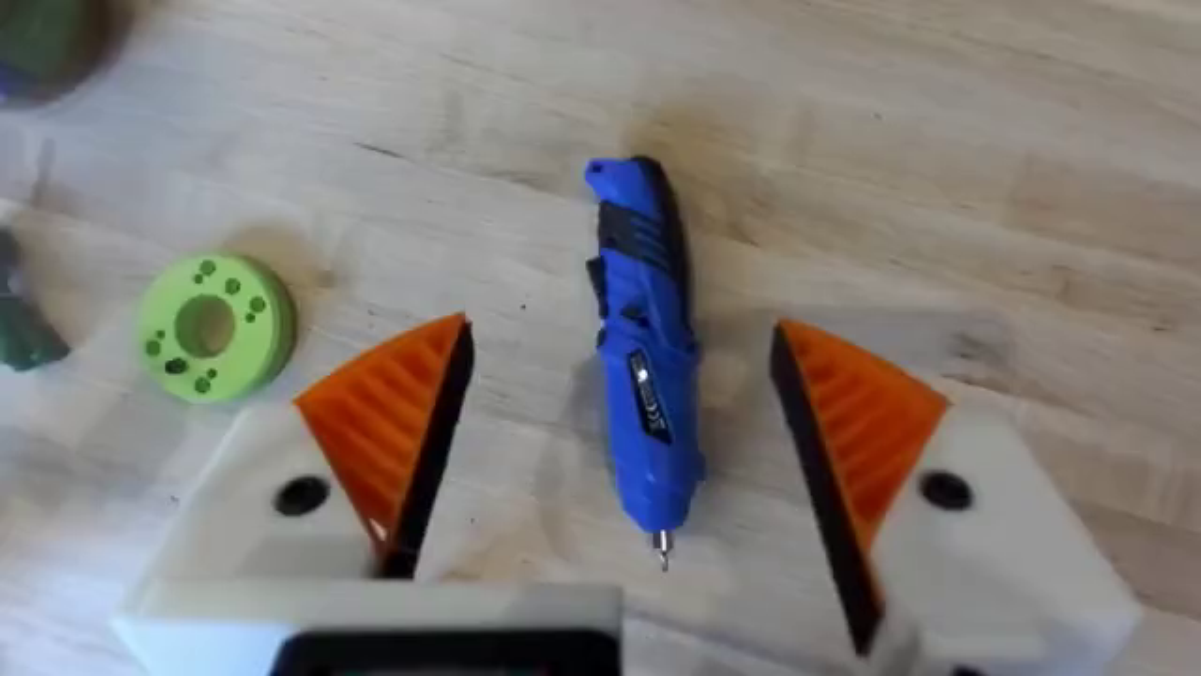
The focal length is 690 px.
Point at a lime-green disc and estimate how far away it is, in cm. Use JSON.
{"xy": [214, 316], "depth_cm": 42.0}
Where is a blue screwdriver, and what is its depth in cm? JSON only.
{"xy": [640, 273], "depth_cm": 36.6}
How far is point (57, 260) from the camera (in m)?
0.434
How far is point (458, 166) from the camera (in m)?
0.416
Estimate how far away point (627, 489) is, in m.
0.363
